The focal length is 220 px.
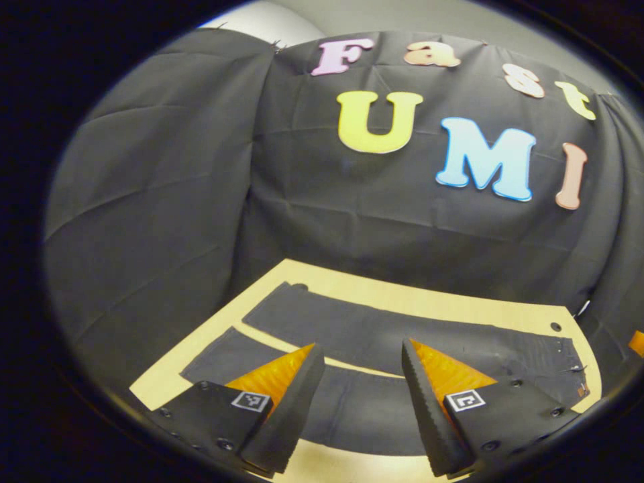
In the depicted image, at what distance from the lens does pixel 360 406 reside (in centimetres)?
27.8

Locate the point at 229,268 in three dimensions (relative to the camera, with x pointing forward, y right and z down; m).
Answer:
(1.296, -0.605, 0.193)

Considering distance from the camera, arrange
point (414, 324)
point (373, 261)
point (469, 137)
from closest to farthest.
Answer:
point (414, 324), point (469, 137), point (373, 261)

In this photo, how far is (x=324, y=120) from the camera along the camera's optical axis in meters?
0.90

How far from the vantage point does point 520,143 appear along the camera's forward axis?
0.52 metres

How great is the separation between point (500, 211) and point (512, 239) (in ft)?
0.51

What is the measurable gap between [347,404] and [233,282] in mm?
1279

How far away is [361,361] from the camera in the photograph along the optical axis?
0.38 meters

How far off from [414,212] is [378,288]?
0.43 m

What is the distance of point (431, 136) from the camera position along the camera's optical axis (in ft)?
2.35

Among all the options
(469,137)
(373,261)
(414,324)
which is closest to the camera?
(414,324)

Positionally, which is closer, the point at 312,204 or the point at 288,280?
the point at 288,280

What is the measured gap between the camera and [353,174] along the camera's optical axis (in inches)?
35.88

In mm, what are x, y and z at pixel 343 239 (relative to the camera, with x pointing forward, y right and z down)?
(1019, 103, -13)

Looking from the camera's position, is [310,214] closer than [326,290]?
No

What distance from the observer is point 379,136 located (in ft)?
2.65

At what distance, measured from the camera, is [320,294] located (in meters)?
0.61

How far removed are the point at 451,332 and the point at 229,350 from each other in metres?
0.54

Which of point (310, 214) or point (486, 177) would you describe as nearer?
point (486, 177)

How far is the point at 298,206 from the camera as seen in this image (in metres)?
1.09

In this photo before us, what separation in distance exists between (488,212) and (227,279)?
4.918 feet

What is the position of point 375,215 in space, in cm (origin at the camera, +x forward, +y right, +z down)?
(91.9, 23.3, -13.1)

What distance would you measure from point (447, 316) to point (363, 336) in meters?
0.25
